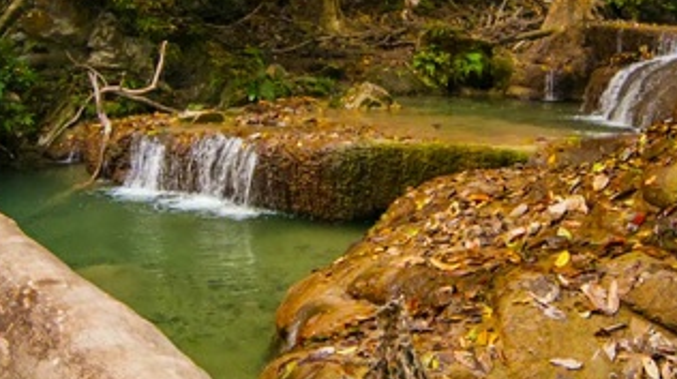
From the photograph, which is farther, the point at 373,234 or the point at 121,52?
the point at 121,52

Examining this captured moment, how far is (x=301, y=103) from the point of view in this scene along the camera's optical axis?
1257 cm

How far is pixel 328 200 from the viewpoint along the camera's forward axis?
9010 mm

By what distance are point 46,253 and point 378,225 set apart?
3.62m

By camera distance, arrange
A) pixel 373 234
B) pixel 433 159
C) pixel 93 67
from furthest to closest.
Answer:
pixel 93 67 → pixel 433 159 → pixel 373 234

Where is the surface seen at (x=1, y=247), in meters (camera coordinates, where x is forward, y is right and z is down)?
(4.52, -1.74, 0.29)

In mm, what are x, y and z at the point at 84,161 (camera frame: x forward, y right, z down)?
(11657, -3421, -393)

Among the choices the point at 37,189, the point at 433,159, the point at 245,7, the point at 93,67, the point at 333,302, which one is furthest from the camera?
the point at 245,7

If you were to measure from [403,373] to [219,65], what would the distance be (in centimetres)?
1073

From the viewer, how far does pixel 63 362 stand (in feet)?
10.8

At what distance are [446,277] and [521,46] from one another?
10.7 metres

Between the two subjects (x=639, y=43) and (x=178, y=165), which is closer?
(x=178, y=165)

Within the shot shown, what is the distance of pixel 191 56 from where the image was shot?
13888 millimetres

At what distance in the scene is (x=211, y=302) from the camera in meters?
6.78

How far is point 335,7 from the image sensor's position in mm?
15640

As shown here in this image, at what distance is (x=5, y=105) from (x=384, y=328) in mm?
9676

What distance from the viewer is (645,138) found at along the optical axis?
643 cm

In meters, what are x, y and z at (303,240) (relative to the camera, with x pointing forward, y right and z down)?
(8.37, -0.34, 0.49)

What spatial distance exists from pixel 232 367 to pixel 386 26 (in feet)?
38.3

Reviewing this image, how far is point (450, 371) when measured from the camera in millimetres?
4078

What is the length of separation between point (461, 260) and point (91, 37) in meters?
9.60

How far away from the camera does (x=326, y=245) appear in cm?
822
